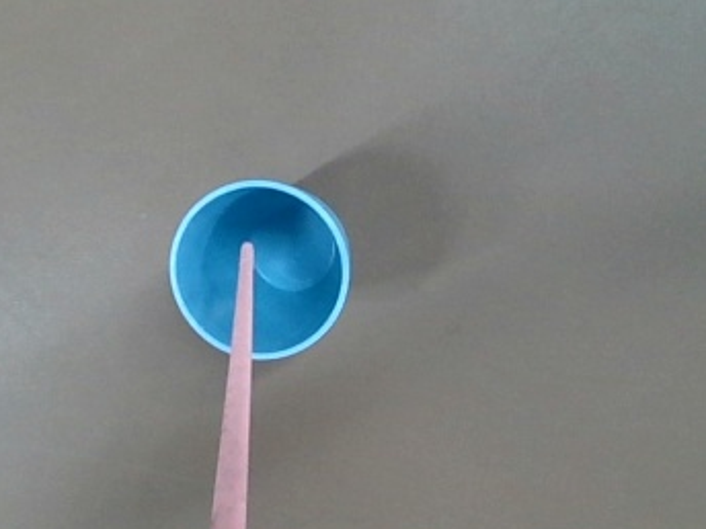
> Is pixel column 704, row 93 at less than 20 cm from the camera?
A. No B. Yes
A
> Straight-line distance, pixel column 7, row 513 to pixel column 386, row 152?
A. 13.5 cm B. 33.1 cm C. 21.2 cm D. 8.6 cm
B
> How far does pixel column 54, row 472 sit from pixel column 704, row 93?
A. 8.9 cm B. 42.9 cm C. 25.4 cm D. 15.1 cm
B
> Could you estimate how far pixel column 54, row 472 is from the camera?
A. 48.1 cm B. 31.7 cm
A
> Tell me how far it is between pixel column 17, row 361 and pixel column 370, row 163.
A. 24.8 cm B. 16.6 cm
A
